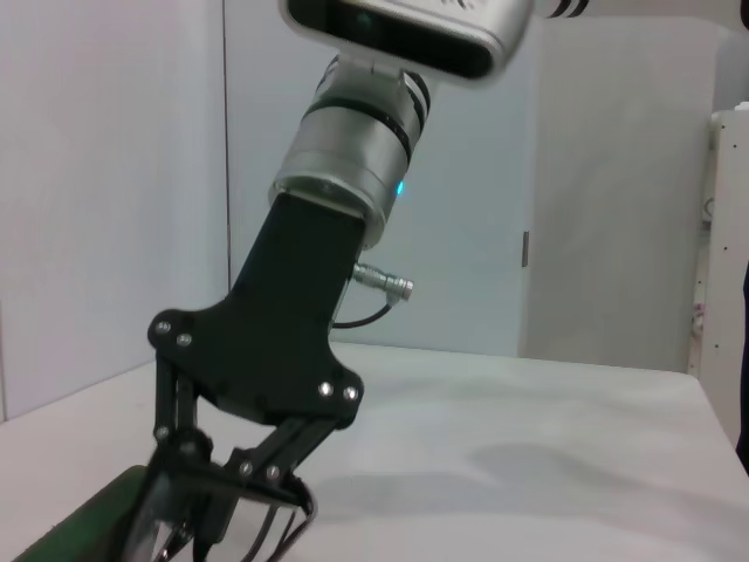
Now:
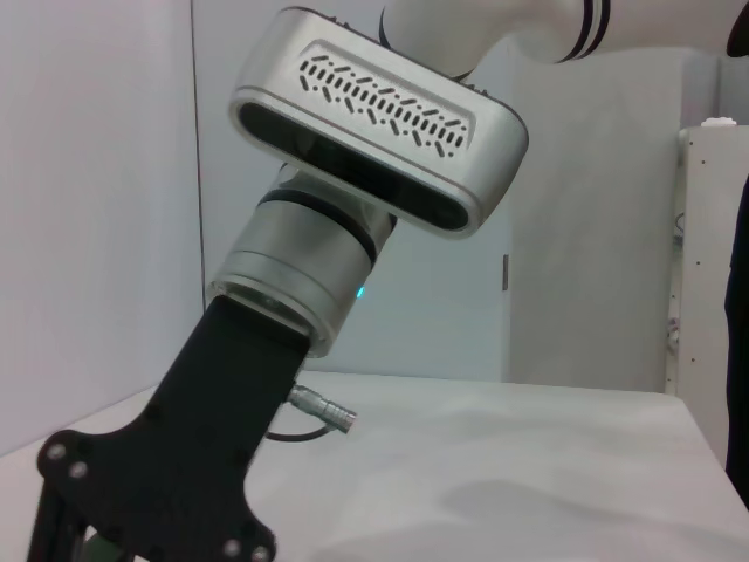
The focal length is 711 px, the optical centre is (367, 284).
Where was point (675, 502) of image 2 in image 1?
[680, 472]
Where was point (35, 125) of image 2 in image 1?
[73, 93]
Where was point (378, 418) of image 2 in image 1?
[395, 386]
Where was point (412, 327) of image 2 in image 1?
[432, 300]
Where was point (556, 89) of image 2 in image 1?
[587, 69]
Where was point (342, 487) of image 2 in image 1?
[357, 446]
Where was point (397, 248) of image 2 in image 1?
[419, 223]
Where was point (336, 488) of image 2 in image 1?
[352, 447]
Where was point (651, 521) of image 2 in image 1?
[654, 488]
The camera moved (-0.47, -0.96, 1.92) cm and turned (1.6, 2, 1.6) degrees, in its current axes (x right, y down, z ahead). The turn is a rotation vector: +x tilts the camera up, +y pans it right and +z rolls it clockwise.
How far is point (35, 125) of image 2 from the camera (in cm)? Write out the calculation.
In image 1: (73, 93)
Lens distortion: small
Corrected for the turn = (73, 93) rotated by (-1.6, -2, -1.6) degrees = (41, 120)
Disparity in x = 41 − 35 = 6 px, too small to triangulate
Depth by eye ≈ 61.7 cm
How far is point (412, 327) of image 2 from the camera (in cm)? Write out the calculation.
In image 1: (432, 300)
Lens distortion: small
Corrected for the turn = (432, 300) rotated by (-1.6, -2, -1.6) degrees = (408, 318)
Disparity in y = 318 − 327 = -9 px, too small to triangulate
Depth by eye ≈ 86.3 cm
